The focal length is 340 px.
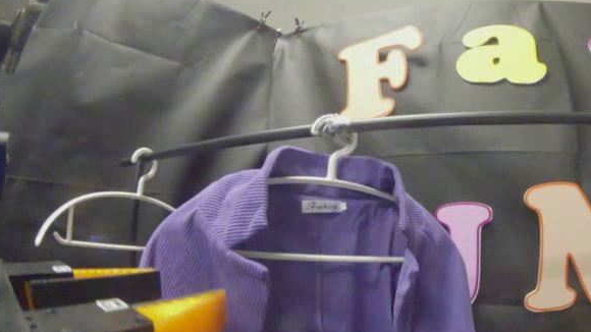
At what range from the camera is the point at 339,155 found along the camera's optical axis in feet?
1.260

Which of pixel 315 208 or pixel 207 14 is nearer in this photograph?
pixel 315 208

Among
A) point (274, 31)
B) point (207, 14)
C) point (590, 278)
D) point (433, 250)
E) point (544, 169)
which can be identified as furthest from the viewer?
point (274, 31)

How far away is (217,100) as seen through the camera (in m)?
0.899

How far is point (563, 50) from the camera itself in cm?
59.9

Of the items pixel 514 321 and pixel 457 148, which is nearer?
pixel 514 321

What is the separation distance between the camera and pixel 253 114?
0.979m

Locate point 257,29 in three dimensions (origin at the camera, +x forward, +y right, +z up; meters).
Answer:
(1.099, -0.175, 0.564)

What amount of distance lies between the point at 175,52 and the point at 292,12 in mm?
687

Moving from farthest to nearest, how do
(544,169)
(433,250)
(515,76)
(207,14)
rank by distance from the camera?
(207,14) > (515,76) > (544,169) > (433,250)

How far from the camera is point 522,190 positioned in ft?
1.777

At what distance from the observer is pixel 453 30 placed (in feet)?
2.669

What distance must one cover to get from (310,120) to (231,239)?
28.20 inches

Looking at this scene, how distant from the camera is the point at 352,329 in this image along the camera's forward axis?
1.116 feet

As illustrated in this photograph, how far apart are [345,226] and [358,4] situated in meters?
1.152

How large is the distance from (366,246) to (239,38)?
3.079 ft

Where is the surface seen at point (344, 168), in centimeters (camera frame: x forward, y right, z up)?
(37.9, 5.8, -0.3)

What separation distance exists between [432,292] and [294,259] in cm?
16.9

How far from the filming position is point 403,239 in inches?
13.68

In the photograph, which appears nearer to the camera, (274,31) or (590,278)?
(590,278)

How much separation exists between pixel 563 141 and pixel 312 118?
26.42 inches

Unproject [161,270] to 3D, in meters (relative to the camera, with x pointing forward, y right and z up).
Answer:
(0.284, -0.137, -0.104)

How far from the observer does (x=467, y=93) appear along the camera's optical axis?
708 millimetres
